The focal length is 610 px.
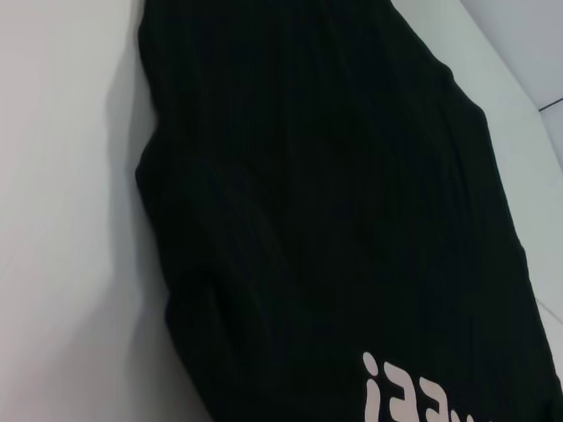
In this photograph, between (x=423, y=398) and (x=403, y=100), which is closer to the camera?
(x=423, y=398)

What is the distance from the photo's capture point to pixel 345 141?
0.433 meters

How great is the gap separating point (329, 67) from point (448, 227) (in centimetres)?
18.0

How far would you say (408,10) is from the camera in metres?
0.739

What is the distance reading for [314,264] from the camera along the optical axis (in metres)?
0.335

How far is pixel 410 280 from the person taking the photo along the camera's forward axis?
427mm

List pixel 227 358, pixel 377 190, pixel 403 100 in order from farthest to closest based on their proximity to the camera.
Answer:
pixel 403 100
pixel 377 190
pixel 227 358

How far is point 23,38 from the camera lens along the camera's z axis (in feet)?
0.791

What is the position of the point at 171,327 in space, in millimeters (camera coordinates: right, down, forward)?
(-43, 45, 237)

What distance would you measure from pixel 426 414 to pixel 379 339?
55 mm

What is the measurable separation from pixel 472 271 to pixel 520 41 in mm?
723

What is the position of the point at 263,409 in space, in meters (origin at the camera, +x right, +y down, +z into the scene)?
(-0.007, 0.081, 0.251)

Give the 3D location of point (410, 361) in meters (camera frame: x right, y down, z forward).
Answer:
(0.080, 0.093, 0.380)

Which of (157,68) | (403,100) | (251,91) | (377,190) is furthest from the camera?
(403,100)

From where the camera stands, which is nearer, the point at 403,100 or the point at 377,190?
the point at 377,190

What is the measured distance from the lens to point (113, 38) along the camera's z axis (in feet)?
0.935

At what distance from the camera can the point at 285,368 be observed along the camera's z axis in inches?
10.75

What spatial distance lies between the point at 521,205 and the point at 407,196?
37.0cm

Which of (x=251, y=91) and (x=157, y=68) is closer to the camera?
(x=157, y=68)

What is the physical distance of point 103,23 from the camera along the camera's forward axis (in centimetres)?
28.3

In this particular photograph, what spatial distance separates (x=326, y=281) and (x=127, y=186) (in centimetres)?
13.3

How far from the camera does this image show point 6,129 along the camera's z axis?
0.217 meters

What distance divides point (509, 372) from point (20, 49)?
0.438 m
